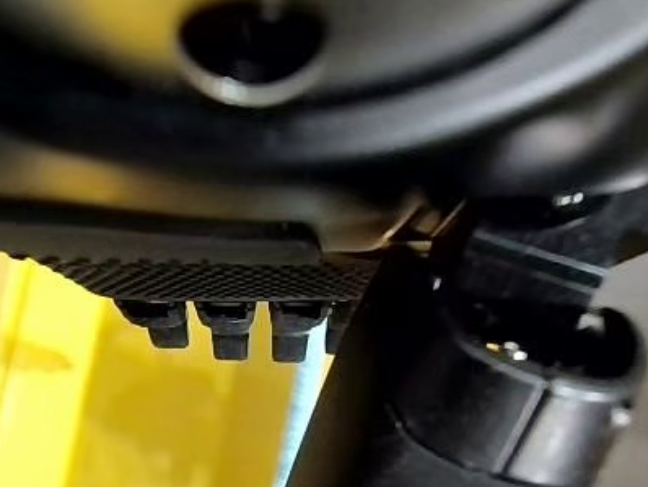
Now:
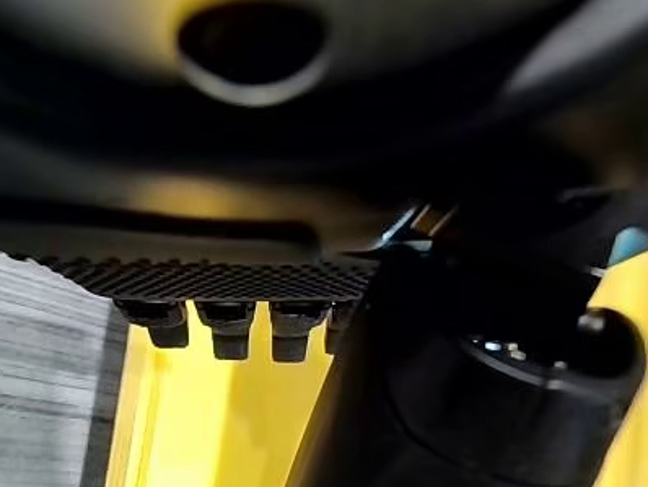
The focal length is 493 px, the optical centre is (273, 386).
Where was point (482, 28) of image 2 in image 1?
on the gripper
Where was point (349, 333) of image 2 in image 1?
on the gripper
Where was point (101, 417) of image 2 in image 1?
out of view
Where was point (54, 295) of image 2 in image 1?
out of view
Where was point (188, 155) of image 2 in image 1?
on the gripper
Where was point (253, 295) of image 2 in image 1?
on the gripper
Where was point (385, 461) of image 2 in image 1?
on the gripper
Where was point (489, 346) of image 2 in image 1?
on the gripper
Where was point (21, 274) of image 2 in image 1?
out of view
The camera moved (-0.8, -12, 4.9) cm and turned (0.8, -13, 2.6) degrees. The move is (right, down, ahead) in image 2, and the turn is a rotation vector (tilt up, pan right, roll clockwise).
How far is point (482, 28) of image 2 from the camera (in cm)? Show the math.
In image 1: it moves with the camera, so can't triangulate
Estimated depth ≈ 4.2 cm
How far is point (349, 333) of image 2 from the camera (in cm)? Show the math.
In image 1: it moves with the camera, so can't triangulate
Estimated depth ≈ 6.7 cm
